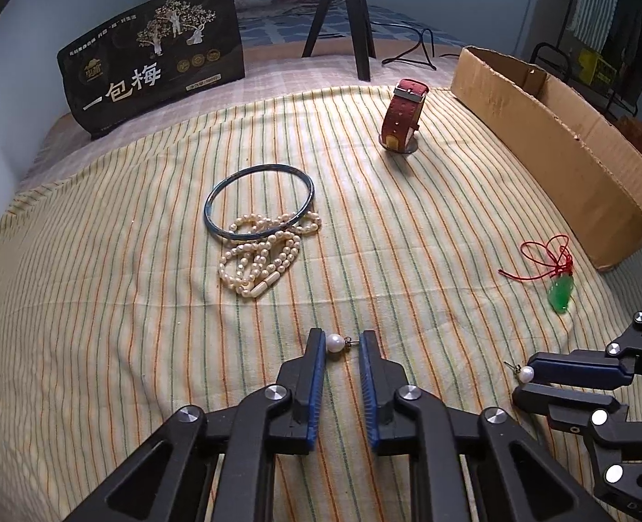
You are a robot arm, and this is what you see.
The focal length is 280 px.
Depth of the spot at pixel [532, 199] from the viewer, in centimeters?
It's roughly 17.0 cm from the lens.
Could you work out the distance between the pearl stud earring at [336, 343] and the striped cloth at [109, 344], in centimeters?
Around 12.6 cm, point to point.
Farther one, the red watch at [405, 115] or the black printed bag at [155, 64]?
The black printed bag is farther.
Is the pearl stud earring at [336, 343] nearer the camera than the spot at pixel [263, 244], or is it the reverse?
Going with the pearl stud earring at [336, 343].
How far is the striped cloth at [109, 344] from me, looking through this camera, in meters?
Approximately 0.120 m.
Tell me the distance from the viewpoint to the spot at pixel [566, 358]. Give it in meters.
Estimated at 0.090 m.
